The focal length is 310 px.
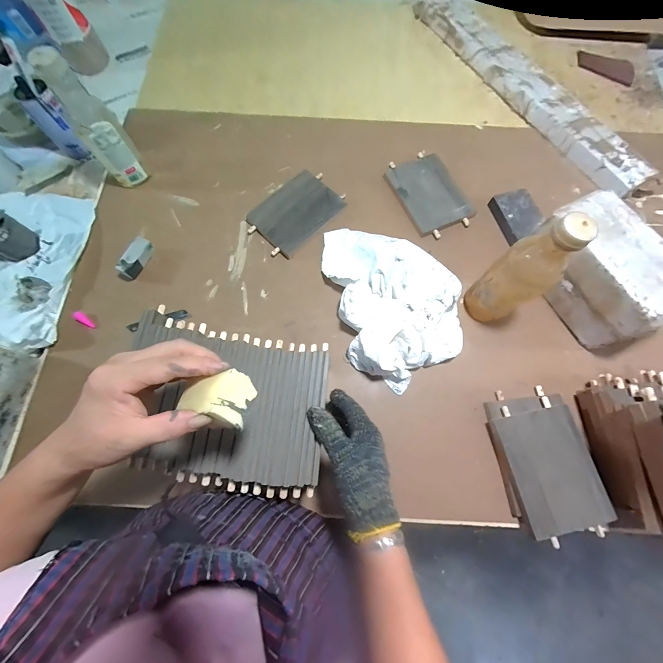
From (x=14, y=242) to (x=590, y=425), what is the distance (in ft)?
3.17

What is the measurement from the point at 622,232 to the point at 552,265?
6.31 inches

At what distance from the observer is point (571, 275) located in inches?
18.17

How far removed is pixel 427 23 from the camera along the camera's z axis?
0.76 m

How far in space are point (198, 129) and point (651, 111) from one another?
0.99 metres

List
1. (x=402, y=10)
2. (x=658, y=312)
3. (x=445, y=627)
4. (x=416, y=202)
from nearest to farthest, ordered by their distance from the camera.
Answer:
(x=658, y=312) → (x=416, y=202) → (x=402, y=10) → (x=445, y=627)

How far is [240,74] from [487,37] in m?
0.55

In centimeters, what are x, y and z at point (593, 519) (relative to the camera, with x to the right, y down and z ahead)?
(34.3, 24.6, 40.5)

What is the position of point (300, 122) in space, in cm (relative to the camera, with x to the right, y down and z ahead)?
(-6.3, -41.8, 61.8)

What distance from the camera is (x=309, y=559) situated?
33.4cm

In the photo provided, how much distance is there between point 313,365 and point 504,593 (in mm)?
1360

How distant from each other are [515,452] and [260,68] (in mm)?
906

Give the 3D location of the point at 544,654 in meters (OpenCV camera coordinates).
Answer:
(0.748, 1.134, 1.086)

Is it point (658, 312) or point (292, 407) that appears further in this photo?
point (658, 312)

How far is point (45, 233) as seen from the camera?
557 millimetres

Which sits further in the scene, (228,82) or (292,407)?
(228,82)

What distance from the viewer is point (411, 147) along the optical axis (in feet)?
2.08

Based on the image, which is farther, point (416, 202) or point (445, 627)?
point (445, 627)

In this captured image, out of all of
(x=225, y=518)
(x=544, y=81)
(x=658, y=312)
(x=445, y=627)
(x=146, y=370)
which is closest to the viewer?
(x=146, y=370)

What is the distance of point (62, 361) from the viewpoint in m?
0.51

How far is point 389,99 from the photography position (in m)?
0.69

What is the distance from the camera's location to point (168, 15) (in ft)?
2.34

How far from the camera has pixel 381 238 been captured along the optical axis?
20.87 inches
